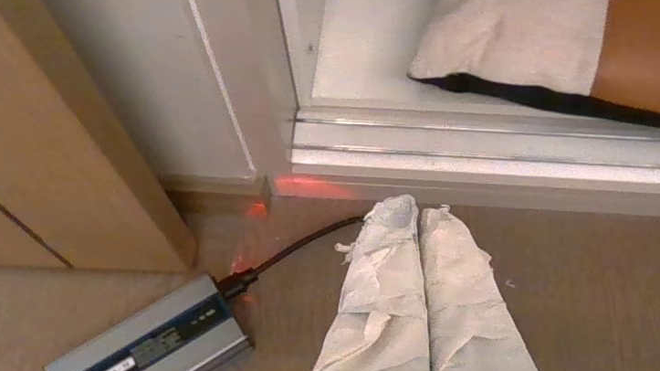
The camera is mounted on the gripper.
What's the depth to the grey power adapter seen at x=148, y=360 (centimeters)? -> 65.5 cm.
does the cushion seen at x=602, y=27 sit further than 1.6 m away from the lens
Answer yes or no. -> No.
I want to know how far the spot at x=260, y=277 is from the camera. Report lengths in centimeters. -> 75.5 cm.
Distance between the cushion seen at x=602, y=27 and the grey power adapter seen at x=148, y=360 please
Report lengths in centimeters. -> 63.1 cm.
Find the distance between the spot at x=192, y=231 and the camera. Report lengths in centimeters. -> 79.3 cm.
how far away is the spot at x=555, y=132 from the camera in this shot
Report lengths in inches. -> 29.9 in.
